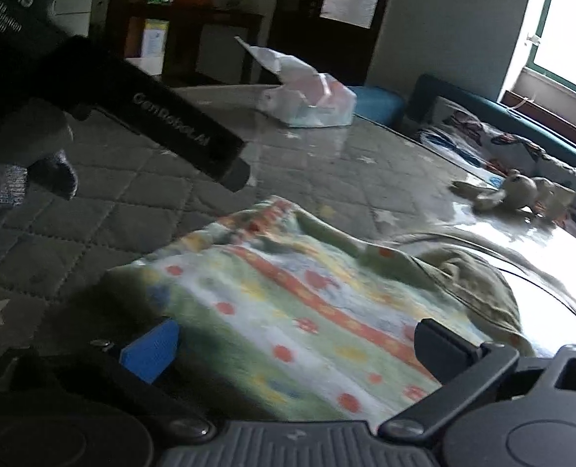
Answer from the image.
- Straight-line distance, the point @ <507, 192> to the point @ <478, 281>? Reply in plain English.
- approx 26.5 centimeters
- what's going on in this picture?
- a black gripper is positioned around a pale green patterned cloth on a dark quilted surface, with a white and pink plastic pack and other items behind it.
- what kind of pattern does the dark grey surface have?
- quilted, with stitched lines
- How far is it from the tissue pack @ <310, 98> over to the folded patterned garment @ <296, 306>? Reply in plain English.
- About 37.5 centimeters apart.
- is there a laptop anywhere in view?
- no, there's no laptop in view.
